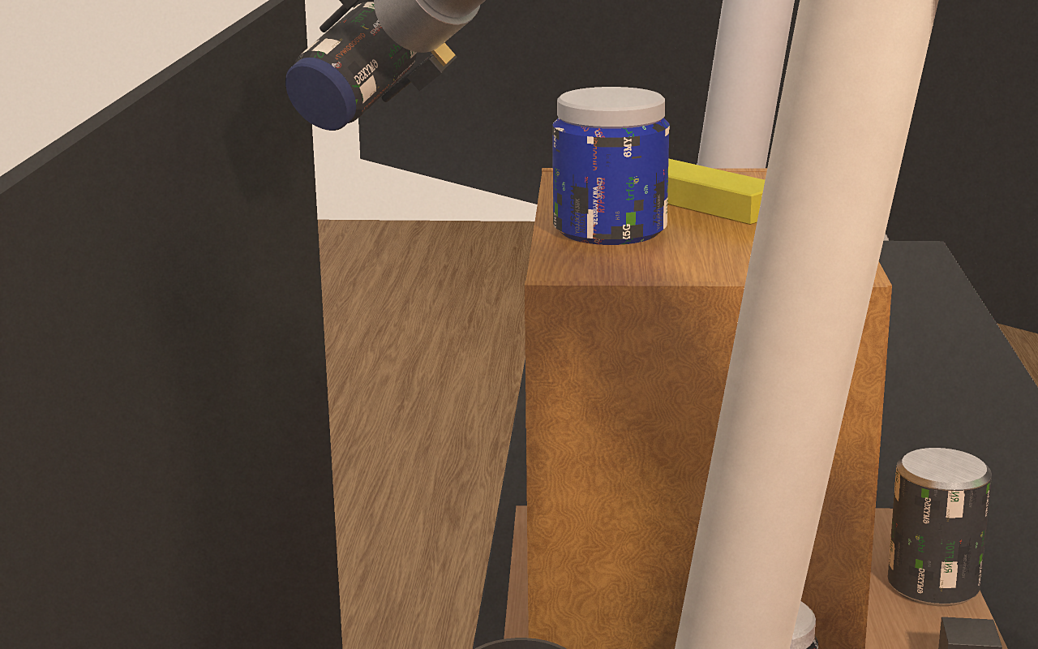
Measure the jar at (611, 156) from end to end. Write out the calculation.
Physical size ≈ 11.7 cm
Endpoints: (611, 87), (611, 244)
Size in the image = 244 - 87 = 157 px
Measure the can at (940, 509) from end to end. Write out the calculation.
Physical size ≈ 12.6 cm
Endpoints: (931, 605), (946, 448)
Size in the image = √((946 - 931)² + (605 - 448)²) = 158 px
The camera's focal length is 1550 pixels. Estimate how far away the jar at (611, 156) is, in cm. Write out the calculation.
Distance from the camera = focal length · physical size / size in the image = 1550 · 11.7 / 157 = 115.5 cm
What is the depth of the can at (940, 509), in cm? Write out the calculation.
Distance from the camera = focal length · physical size / size in the image = 1550 · 12.6 / 158 = 123.6 cm
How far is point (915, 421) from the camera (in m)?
1.600
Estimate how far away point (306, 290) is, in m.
2.191
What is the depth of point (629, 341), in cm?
103.9
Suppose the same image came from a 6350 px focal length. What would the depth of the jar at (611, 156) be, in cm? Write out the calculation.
Distance from the camera = focal length · physical size / size in the image = 6350 · 11.7 / 157 = 473.2 cm
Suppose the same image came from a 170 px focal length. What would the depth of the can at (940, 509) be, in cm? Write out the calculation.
Distance from the camera = focal length · physical size / size in the image = 170 · 12.6 / 158 = 13.6 cm
